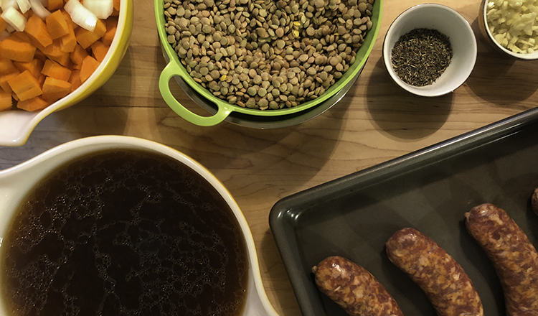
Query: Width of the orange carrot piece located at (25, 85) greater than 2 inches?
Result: No.
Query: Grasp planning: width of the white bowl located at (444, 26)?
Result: 3 inches.
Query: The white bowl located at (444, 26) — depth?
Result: 15 inches.
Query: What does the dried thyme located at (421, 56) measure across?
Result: 2 inches.
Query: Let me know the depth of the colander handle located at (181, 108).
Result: 13 inches.
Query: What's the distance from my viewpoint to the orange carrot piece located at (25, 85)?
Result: 13 inches.
